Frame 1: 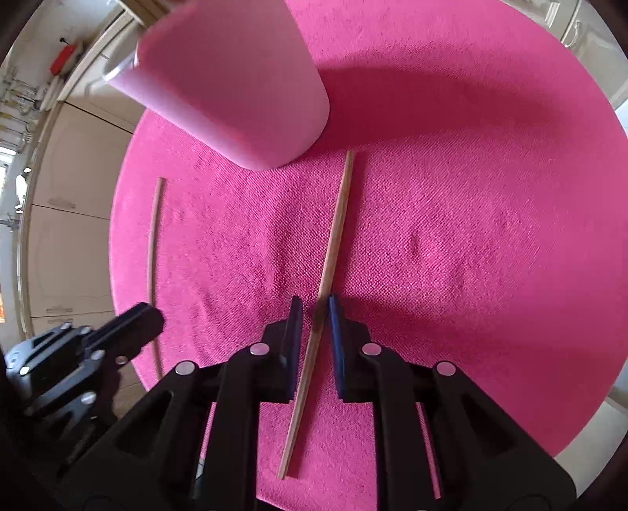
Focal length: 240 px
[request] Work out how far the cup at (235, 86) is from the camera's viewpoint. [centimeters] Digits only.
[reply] 7.8
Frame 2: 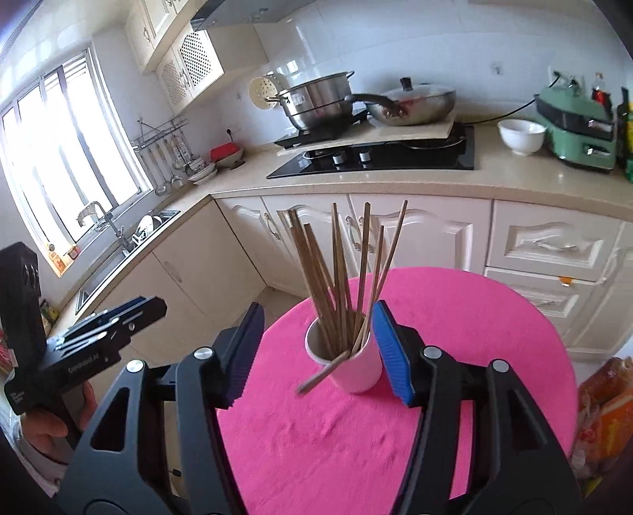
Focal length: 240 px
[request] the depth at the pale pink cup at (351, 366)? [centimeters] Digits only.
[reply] 25.0
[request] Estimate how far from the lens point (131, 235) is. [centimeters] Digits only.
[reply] 122.5
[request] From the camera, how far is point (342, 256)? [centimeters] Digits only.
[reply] 28.6
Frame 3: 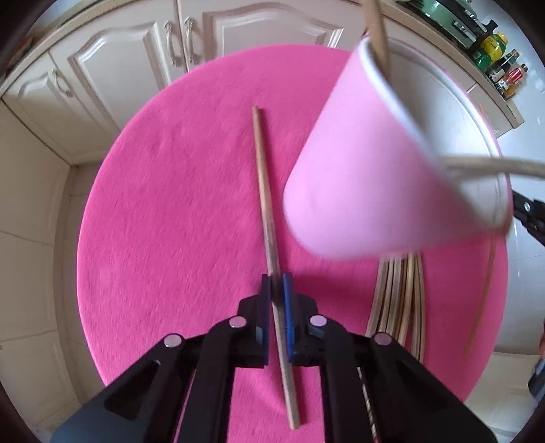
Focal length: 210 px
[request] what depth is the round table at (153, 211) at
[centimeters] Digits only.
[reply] 12.4
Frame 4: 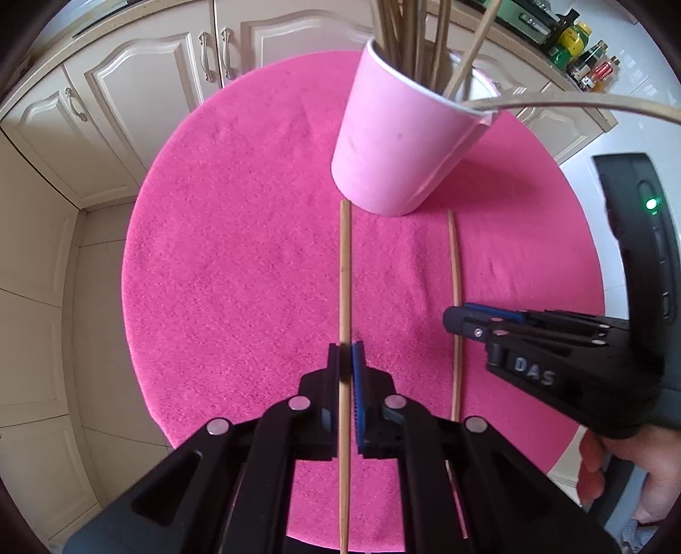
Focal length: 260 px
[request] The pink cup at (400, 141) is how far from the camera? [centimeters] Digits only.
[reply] 11.5
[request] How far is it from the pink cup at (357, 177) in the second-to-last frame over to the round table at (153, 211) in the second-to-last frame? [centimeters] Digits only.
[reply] 12.5
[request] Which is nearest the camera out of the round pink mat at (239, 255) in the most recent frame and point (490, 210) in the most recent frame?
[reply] round pink mat at (239, 255) in the most recent frame
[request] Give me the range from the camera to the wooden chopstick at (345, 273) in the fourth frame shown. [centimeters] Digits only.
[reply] 15.3
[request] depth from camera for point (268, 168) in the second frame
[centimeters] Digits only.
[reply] 109.0
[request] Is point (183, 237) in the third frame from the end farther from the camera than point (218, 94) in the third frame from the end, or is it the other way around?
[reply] point (218, 94) in the third frame from the end
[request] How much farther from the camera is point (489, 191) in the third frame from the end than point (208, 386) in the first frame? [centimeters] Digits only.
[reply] 37.4
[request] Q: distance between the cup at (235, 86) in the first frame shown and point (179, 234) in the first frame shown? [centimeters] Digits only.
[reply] 12.4
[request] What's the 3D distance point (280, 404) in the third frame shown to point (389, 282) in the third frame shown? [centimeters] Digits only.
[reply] 12.0
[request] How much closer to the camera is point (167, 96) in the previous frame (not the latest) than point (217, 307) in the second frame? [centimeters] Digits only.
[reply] 112.2
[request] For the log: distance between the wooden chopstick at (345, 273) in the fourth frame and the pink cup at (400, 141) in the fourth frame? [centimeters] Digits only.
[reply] 8.0
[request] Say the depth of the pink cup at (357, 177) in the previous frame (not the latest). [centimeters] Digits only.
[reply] 6.2
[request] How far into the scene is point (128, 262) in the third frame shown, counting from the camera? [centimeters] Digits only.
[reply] 11.5
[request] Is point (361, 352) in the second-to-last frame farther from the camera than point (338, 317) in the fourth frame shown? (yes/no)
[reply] no
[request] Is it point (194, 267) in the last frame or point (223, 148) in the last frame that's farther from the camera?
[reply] point (223, 148) in the last frame
